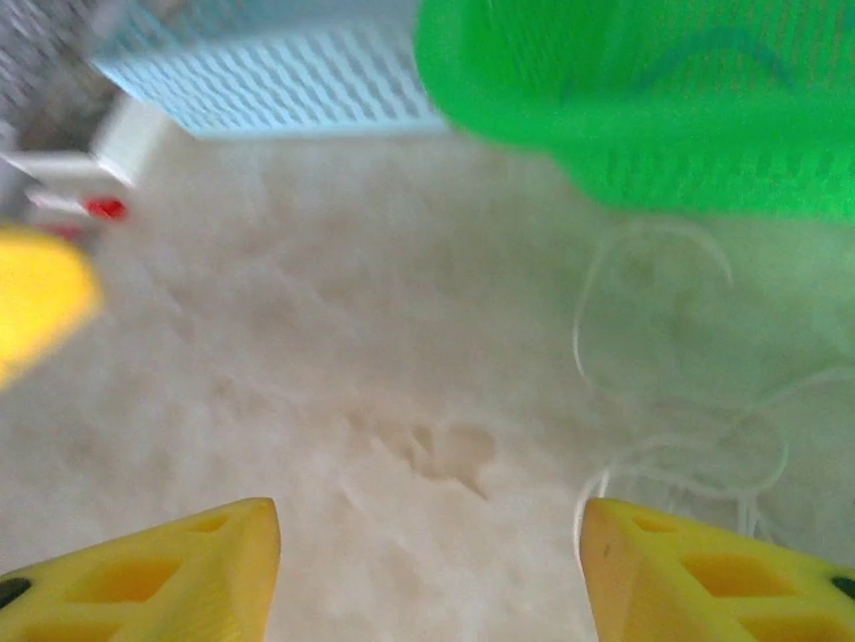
If the robot picked up the green basket at pixel 714,106, it would carry it to the light blue basket at pixel 233,67 by moving it to the left in the frame.
the green basket at pixel 714,106 is the destination; in depth from the camera, the light blue basket at pixel 233,67 goes closer
